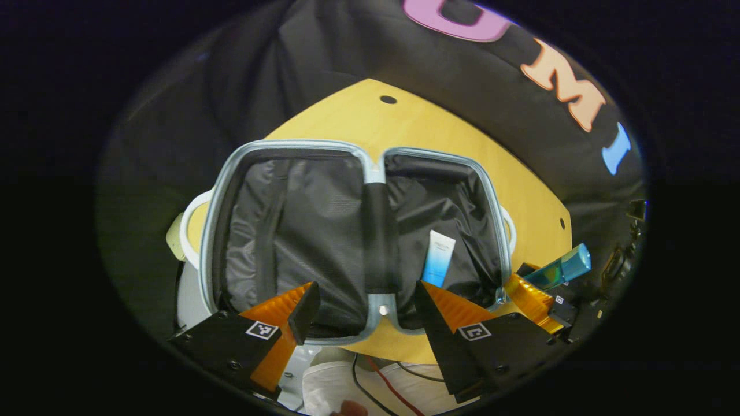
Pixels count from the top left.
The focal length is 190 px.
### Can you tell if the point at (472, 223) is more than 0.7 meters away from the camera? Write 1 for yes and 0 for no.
0

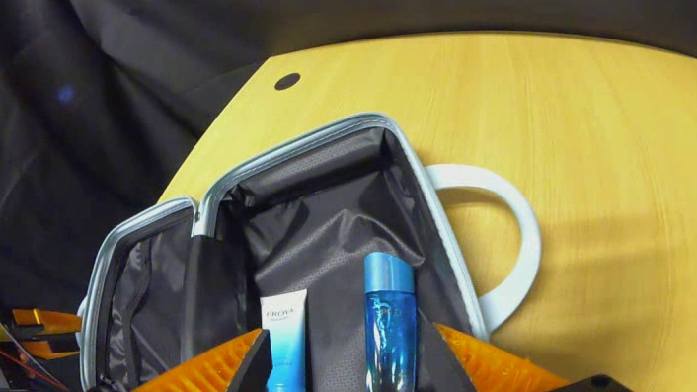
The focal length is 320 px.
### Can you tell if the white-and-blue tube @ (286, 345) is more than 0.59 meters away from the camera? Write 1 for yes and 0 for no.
0

